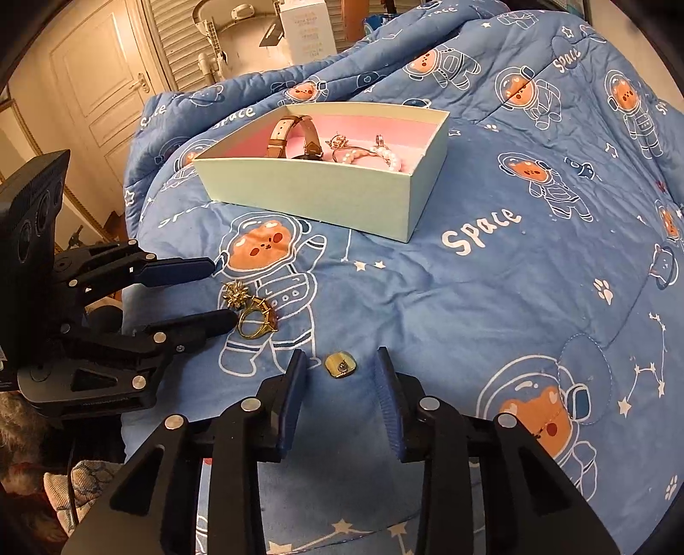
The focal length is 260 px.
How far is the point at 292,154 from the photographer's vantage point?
0.870ft

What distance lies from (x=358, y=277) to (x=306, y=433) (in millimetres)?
88

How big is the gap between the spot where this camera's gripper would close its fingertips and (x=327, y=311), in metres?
0.027

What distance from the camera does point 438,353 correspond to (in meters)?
0.116

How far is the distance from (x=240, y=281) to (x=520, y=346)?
0.549ft

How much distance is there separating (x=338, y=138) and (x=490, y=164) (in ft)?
0.536

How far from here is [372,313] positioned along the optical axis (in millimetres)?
134

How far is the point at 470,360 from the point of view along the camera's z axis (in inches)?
4.38

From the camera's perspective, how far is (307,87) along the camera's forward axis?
0.329 metres

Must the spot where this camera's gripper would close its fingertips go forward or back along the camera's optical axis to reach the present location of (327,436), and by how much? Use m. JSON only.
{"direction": "back", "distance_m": 0.030}

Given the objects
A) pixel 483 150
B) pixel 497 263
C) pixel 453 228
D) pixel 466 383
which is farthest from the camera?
pixel 483 150

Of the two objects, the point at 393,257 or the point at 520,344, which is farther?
the point at 393,257

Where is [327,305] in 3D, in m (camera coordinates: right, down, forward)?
(-0.008, 0.009, 0.140)

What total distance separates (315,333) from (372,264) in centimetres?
5.2

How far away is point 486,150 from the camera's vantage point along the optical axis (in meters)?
0.228

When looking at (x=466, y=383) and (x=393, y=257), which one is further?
(x=393, y=257)

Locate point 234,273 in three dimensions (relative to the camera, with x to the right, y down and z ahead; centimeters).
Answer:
(-7.1, -1.0, 16.4)

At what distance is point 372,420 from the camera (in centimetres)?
10.2

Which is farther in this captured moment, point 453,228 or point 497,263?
point 453,228

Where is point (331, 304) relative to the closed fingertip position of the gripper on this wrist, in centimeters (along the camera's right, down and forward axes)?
(-0.6, -2.8, 1.1)

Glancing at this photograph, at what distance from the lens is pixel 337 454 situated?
9.4 cm

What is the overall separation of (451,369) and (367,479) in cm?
6.2

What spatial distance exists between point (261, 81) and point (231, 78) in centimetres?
5.5

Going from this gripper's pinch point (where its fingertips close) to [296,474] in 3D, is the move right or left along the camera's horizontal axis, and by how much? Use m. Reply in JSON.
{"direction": "left", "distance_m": 0.020}

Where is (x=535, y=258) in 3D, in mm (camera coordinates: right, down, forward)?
(128, -19, 138)

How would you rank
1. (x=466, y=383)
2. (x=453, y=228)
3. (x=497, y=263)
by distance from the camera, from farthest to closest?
(x=453, y=228) > (x=497, y=263) > (x=466, y=383)

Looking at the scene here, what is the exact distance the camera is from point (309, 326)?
134 millimetres
